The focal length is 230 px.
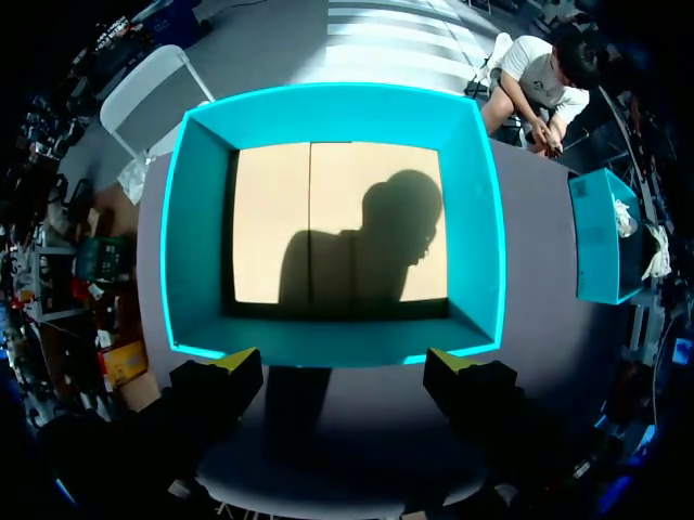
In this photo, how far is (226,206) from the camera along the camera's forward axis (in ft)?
1.08

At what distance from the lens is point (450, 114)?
0.23 meters

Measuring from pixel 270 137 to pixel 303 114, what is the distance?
7.8 centimetres

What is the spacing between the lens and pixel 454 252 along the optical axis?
0.31 metres

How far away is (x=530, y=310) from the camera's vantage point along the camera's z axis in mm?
342

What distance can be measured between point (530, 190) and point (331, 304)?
458 millimetres

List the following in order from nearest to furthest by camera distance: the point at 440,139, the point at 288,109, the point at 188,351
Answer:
the point at 188,351 < the point at 288,109 < the point at 440,139

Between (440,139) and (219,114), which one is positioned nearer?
(219,114)

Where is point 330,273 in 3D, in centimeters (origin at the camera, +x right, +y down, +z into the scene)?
(-2.1, 1.2, 33.2)

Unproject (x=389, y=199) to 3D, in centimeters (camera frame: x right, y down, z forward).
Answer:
(6.8, -9.9, 33.3)

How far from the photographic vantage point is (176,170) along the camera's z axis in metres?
0.20

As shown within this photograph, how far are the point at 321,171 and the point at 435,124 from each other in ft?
0.61

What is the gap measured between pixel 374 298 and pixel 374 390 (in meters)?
0.16

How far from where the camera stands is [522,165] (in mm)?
340

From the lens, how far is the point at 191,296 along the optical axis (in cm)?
24.5

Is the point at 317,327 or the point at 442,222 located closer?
the point at 317,327

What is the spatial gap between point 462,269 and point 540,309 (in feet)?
0.88

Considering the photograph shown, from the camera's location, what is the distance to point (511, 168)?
34.0 cm

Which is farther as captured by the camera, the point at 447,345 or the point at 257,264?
the point at 257,264

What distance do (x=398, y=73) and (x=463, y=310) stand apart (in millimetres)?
1606

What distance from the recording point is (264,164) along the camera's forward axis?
32.9 cm

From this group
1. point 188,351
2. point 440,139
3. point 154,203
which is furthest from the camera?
point 154,203

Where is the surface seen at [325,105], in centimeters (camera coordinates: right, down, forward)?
(-2.4, -19.8, 23.4)
